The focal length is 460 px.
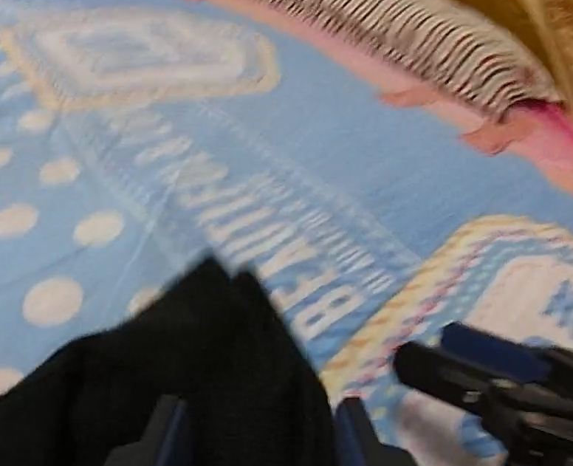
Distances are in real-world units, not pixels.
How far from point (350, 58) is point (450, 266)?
18.32 inches

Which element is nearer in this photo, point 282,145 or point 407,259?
point 407,259

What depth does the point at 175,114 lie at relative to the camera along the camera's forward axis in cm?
38.2

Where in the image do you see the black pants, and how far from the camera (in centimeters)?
(49,456), 12.1 centimeters

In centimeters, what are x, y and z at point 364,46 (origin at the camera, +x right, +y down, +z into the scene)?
(13.7, -32.6, 73.2)

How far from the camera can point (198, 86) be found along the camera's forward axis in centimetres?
44.1

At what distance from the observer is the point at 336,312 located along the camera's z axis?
0.24 metres

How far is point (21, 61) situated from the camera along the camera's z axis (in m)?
0.41

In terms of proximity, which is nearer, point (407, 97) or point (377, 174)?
point (377, 174)

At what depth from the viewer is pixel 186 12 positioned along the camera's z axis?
0.65 m

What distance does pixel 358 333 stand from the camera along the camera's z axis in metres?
0.24

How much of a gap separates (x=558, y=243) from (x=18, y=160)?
1.379 feet

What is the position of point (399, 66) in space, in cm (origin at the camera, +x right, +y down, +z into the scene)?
(18.3, -27.3, 68.5)

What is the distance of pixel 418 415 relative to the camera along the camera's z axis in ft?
0.68

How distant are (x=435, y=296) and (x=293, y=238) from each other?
95 mm

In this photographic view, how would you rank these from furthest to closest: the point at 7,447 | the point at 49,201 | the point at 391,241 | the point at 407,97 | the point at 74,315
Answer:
the point at 407,97, the point at 391,241, the point at 49,201, the point at 74,315, the point at 7,447

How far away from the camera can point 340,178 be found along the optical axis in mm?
348

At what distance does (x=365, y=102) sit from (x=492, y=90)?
261mm
